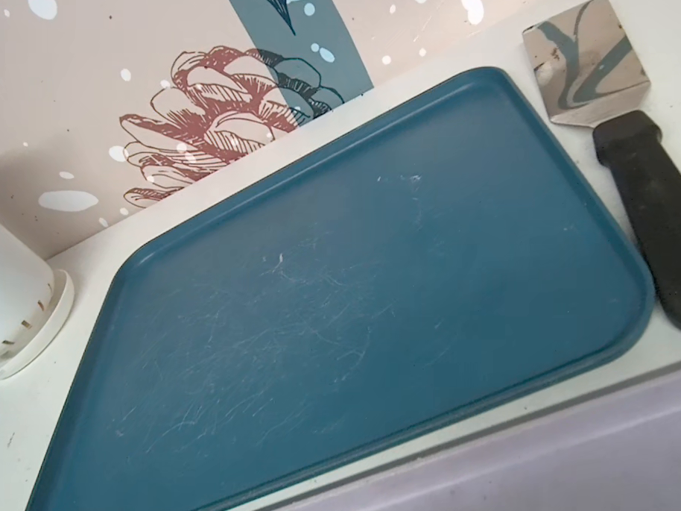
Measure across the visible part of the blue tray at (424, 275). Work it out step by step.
Physical size: about 38.2 cm
Opposite edges: (64, 403), (594, 194)
Size in the image = sqrt((594 - 64)^2 + (403 - 194)^2) = 570 px
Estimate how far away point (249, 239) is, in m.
0.41
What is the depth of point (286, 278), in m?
0.35
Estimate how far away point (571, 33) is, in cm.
38.5
